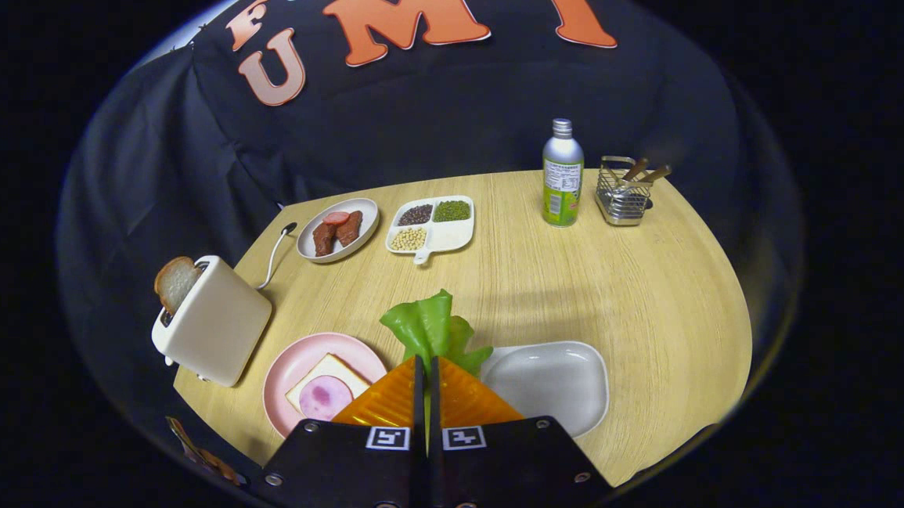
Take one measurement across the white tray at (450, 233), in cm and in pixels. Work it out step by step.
Real size: about 16.2 cm
Edges: (387, 236), (474, 225)
Size in pixels = sqrt((474 - 387)^2 + (236 - 225)^2) = 88 px
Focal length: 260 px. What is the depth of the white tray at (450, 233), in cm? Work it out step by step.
Distance from the camera = focal length * real size / size in pixels = 260 * 16.2 / 88 = 47.9 cm
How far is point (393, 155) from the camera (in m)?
0.702
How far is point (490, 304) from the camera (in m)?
0.324
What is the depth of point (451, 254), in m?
0.418
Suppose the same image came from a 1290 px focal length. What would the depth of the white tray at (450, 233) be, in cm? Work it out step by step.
Distance from the camera = focal length * real size / size in pixels = 1290 * 16.2 / 88 = 237.5 cm
